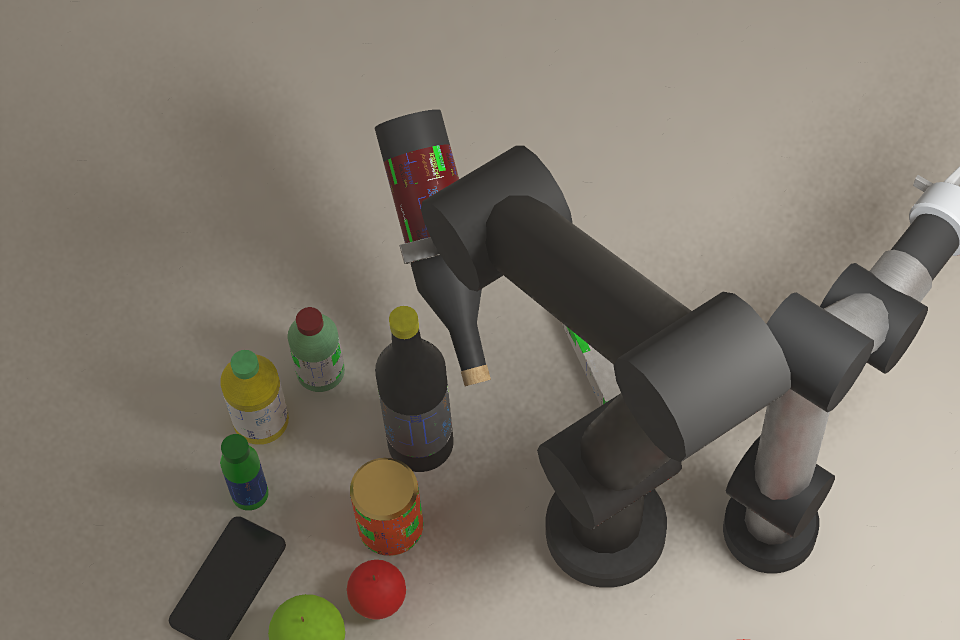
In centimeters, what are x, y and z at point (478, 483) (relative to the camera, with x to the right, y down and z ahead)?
(-0.2, 18.6, 238.4)

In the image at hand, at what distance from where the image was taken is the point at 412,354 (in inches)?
86.04

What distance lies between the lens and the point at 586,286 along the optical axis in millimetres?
1870

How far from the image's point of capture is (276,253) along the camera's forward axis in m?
2.535

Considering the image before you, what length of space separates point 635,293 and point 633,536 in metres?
0.528

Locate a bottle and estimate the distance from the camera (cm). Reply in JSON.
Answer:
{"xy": [316, 350], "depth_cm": 236.3}

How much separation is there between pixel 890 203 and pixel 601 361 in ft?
1.392

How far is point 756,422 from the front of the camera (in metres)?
2.408

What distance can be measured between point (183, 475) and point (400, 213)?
40.3 centimetres

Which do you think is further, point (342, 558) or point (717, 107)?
point (717, 107)

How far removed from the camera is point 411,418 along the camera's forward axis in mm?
2267

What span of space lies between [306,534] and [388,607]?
149mm

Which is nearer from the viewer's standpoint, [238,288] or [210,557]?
[210,557]

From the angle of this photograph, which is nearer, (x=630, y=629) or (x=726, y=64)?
(x=630, y=629)

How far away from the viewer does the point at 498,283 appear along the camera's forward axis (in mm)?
2506

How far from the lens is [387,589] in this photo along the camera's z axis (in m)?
2.268

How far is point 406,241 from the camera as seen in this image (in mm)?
2296

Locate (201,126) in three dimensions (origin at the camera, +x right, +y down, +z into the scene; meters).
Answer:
(-0.349, -0.242, 2.625)
